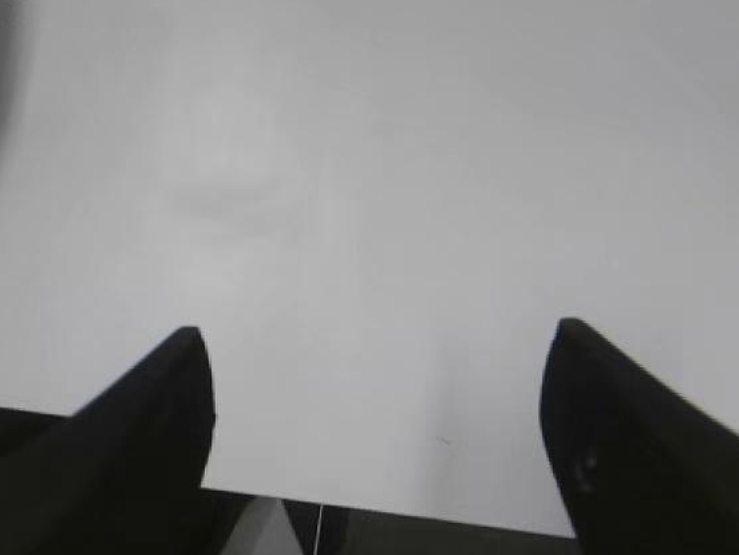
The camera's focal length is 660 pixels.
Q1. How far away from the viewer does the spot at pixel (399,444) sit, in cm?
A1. around 32.3 centimetres

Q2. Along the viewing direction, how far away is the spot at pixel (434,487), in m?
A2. around 0.321 metres

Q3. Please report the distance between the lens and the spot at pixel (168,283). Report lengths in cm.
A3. around 32.8 centimetres

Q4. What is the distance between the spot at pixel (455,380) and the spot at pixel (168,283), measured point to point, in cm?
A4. around 14.9 centimetres

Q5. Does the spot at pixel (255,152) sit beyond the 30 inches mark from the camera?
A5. no

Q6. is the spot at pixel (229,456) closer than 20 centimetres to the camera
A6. no

